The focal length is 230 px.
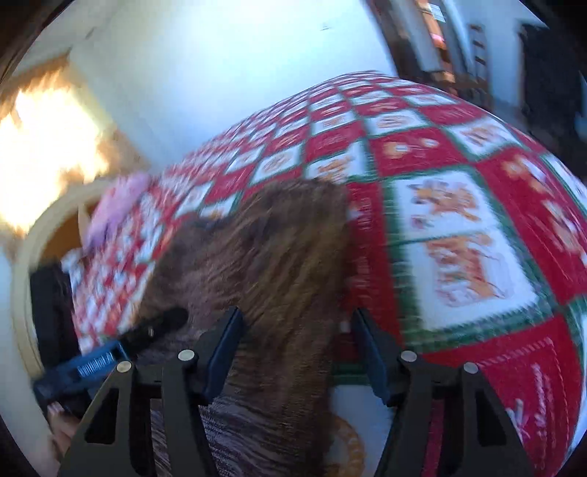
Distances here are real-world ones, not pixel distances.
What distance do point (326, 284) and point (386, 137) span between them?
219 mm

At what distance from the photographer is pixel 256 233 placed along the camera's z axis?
0.160 metres

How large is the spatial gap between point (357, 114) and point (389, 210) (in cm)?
27.4

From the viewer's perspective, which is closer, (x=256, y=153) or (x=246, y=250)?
(x=246, y=250)

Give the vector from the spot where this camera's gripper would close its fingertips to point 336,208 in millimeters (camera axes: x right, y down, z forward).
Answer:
(26, -65, 18)

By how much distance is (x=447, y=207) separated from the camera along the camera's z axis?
136 millimetres

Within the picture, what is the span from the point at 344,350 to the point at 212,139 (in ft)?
4.313

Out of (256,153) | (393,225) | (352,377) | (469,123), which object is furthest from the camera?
(256,153)

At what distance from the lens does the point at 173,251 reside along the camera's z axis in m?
0.218

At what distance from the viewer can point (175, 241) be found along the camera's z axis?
0.749ft

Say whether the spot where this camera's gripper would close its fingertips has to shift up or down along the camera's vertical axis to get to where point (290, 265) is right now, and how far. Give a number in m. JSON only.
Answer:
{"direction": "up", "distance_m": 0.029}

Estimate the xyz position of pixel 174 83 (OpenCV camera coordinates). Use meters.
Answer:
(-1.222, -1.704, 1.545)

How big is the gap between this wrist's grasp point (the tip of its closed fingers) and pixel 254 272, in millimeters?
38

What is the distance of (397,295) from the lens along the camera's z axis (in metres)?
0.116

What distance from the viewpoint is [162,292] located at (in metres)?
0.188

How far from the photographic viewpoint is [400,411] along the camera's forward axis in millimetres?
49

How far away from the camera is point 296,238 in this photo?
14.3 centimetres

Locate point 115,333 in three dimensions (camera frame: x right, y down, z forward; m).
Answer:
(-0.283, 0.128, 0.253)

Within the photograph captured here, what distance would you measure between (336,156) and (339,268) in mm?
185

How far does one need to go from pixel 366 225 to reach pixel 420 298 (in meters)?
0.072

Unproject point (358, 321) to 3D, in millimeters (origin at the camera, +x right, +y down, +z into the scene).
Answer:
(30, 33, 101)

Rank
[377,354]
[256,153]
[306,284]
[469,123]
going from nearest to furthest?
[377,354]
[306,284]
[469,123]
[256,153]

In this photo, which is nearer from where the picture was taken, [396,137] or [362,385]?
[362,385]

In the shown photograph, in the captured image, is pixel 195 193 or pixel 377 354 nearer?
pixel 377 354

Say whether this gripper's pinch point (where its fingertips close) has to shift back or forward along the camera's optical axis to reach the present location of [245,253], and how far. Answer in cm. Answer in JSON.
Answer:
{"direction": "forward", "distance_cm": 2.5}

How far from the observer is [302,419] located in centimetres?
8.6

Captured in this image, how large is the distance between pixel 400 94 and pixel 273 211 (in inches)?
16.15
